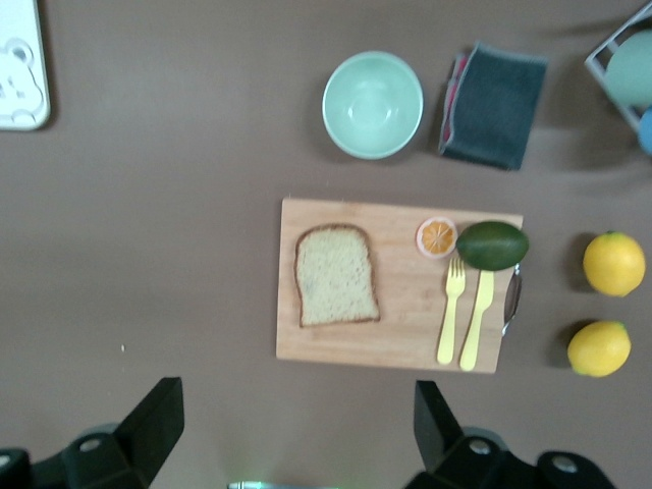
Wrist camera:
<question>Test item: indicate whether the orange slice at (438,233) is located left or right of the gripper.</question>
<answer>right</answer>
<question>State the distance between the gripper fingertips and the wooden cutting board at (411,280). (Unit: metres)</question>
<answer>0.415</answer>
<question>Measured only along the gripper's pointing direction, how far away from the fingertips is the orange slice at (438,233), in metres?</question>
<answer>0.380</answer>
<question>My camera shows the orange slice at (438,233); should I move up or down in this frame to point straight at it?</question>
<answer>up</answer>
